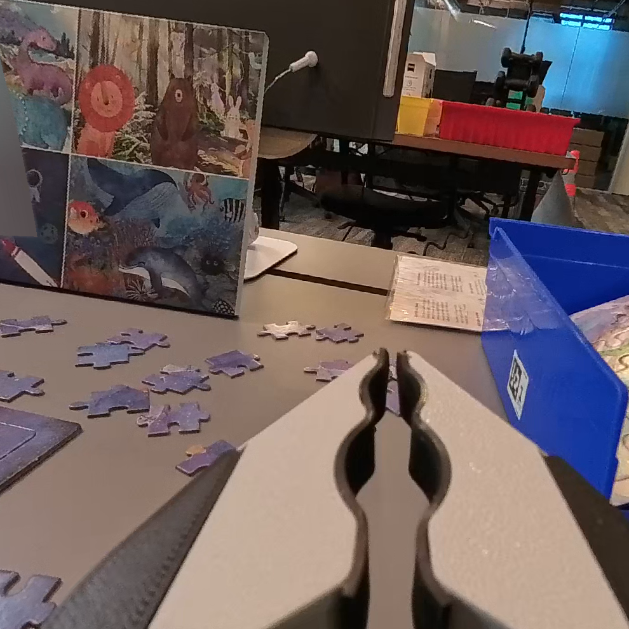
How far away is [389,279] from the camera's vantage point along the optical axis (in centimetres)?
58.2

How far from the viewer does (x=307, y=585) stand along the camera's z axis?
0.07 m

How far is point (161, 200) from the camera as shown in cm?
47.1

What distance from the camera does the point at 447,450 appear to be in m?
0.09

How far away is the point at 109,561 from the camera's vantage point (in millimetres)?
75

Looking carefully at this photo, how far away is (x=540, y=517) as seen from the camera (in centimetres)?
7.2

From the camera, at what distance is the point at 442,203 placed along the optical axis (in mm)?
2395

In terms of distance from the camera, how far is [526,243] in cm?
40.8

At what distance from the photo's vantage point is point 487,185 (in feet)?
5.94
